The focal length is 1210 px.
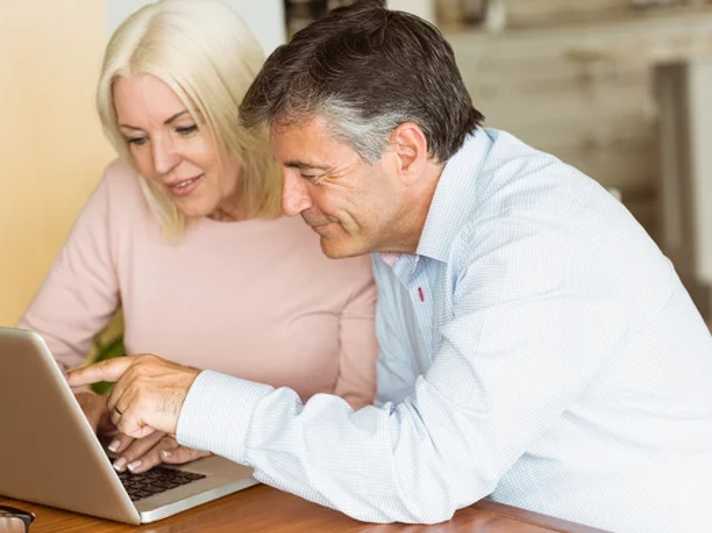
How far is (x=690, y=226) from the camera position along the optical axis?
17.3 ft

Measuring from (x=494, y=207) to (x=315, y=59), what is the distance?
289mm

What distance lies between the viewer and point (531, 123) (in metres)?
6.21

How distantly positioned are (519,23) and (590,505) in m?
5.05

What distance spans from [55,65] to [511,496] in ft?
5.48

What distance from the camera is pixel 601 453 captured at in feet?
4.73

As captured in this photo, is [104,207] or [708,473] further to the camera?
[104,207]

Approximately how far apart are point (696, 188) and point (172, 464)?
4108 millimetres

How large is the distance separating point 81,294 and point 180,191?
29 cm

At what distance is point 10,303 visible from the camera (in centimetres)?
276

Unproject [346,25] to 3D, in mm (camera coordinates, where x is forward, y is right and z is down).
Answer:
(1540, -12, -308)

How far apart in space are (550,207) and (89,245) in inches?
39.1

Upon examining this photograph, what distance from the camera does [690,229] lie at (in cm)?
526

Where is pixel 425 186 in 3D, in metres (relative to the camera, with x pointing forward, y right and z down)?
(1.56, 0.09, -0.10)

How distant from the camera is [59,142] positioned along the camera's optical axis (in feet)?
9.03

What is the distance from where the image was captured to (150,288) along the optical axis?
2.08 m

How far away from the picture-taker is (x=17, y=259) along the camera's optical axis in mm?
2740

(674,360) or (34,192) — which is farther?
(34,192)

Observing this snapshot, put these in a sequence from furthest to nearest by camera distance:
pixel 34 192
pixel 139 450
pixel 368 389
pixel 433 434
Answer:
1. pixel 34 192
2. pixel 368 389
3. pixel 139 450
4. pixel 433 434

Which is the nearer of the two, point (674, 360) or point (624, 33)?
point (674, 360)

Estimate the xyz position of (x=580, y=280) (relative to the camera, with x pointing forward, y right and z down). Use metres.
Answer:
(1.36, 0.25, 0.02)

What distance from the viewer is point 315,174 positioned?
1.53 m

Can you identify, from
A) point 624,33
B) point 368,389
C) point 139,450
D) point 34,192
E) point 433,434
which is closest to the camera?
point 433,434
